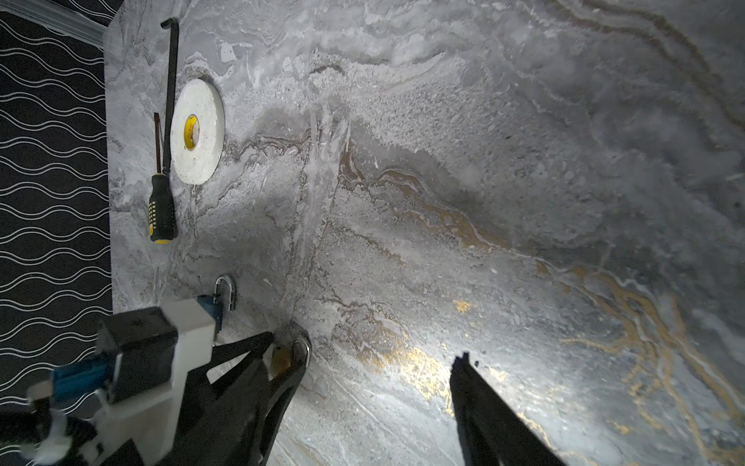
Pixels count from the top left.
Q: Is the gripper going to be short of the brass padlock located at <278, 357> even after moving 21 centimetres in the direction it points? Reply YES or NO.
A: NO
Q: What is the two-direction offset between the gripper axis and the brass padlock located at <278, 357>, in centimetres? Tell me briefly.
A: The gripper should go 7.7 centimetres left and 13.4 centimetres down.
